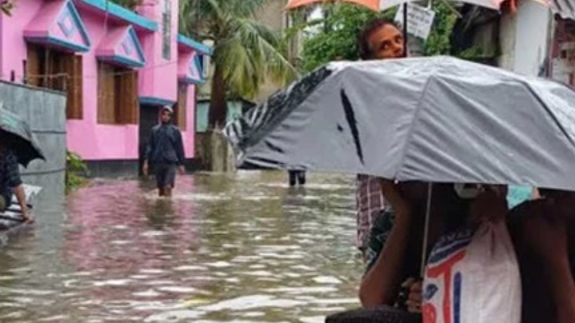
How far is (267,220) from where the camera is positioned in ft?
49.7

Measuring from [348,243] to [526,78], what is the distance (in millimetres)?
9683

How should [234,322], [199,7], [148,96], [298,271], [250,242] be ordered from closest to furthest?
[234,322]
[298,271]
[250,242]
[148,96]
[199,7]

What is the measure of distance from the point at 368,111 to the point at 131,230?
1078 cm

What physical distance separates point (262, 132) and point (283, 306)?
212 inches

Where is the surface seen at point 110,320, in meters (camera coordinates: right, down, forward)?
(-1.31, 1.18, 7.32)

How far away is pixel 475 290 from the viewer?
278 centimetres

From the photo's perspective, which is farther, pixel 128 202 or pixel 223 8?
pixel 223 8

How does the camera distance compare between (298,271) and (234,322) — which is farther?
(298,271)

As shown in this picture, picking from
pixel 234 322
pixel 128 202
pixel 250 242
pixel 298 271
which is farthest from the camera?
pixel 128 202

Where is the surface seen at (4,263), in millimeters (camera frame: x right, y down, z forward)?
(-2747, 1000, 9720)

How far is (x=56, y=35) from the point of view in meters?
21.0

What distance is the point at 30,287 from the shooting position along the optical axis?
28.0 feet

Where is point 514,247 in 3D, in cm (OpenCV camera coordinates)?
(69, 26, 297)

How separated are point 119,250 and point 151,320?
152 inches

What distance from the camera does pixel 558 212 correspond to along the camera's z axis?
2.85 meters

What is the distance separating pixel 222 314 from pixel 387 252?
4.65 meters

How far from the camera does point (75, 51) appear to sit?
75.5 ft

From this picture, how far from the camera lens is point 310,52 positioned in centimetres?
1921

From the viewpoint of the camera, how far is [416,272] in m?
3.24

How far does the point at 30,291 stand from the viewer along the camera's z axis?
8.35 m

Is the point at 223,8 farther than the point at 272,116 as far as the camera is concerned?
Yes

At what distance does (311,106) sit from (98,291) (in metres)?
6.09
